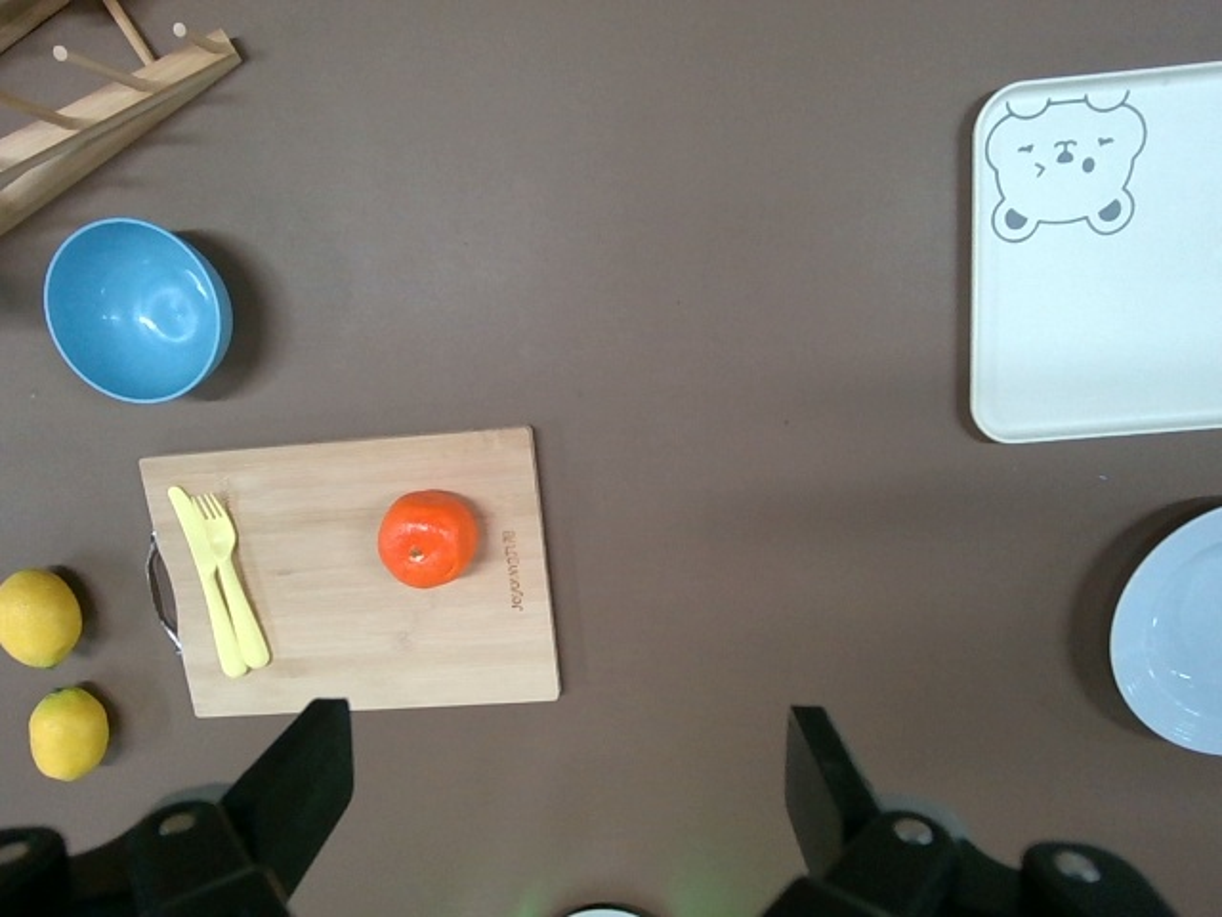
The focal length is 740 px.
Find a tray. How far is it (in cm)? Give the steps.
Location: (1096, 172)
Edges: (1095, 75), (1095, 436)
Size in the image = 436 - 75 = 361 px
Real size: about 26.8 cm
Depth = focal length * real size / size in the image = 740 * 26.8 / 361 = 54.9 cm
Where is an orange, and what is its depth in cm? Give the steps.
Location: (430, 530)
Edges: (379, 538), (478, 538)
Size in the image = 478 - 379 = 99 px
Real size: about 7.4 cm
Depth = focal length * real size / size in the image = 740 * 7.4 / 99 = 55.3 cm
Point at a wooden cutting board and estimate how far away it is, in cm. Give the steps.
Location: (363, 639)
Edges: (175, 592), (544, 563)
Size in the image = sqrt((544 - 175)^2 + (592 - 563)^2) = 370 px
Real size: about 32.2 cm
Depth = focal length * real size / size in the image = 740 * 32.2 / 370 = 64.4 cm
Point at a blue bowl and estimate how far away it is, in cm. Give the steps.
Location: (138, 304)
Edges: (74, 371), (195, 250)
Size in the image = sqrt((195 - 74)^2 + (371 - 250)^2) = 171 px
Real size: about 12.8 cm
Depth = focal length * real size / size in the image = 740 * 12.8 / 171 = 55.4 cm
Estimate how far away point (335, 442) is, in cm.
61.2
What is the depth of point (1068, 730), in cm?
64.2
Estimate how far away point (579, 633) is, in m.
0.639
